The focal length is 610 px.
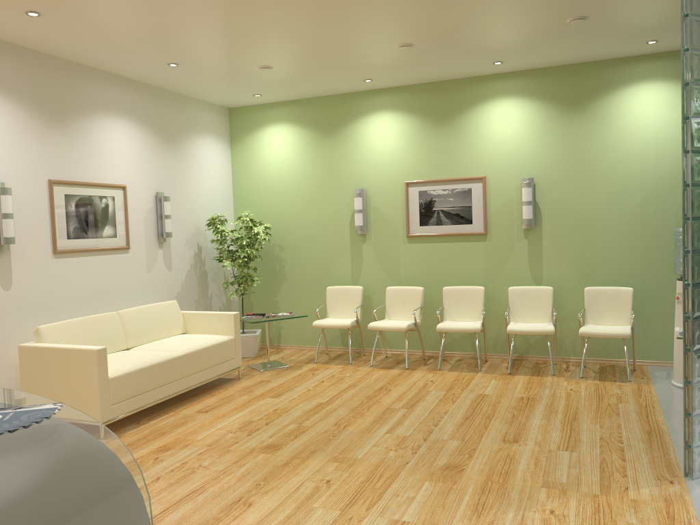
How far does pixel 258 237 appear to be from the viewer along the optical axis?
783 cm

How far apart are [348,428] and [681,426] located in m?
2.59

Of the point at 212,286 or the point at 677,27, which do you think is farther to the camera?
the point at 212,286

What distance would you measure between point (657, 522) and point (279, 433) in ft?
8.96

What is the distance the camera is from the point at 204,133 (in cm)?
792

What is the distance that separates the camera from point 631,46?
6.15m

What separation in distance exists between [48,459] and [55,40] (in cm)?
500

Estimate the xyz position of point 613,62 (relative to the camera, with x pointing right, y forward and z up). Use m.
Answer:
(2.86, 6.58, 2.17)

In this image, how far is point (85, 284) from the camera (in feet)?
19.8

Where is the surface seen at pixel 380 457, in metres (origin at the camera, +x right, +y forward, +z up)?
(0.21, 4.27, -1.37)

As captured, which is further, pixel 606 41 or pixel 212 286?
pixel 212 286

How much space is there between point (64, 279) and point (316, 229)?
3.26 m

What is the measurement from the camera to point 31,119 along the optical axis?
549cm

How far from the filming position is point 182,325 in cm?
680

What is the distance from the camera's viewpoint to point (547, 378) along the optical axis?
20.5 ft

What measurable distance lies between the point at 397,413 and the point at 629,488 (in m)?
2.07

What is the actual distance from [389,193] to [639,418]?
3.94 metres

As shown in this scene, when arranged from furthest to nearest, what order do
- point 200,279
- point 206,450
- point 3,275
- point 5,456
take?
point 200,279, point 3,275, point 206,450, point 5,456

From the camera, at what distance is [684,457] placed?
3.75 meters

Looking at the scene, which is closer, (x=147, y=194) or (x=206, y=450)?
(x=206, y=450)

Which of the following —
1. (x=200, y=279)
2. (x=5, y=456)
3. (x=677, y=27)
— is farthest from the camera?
(x=200, y=279)

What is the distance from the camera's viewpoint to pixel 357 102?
7716 mm

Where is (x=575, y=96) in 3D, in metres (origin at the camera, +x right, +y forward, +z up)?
(2.51, 6.74, 1.85)
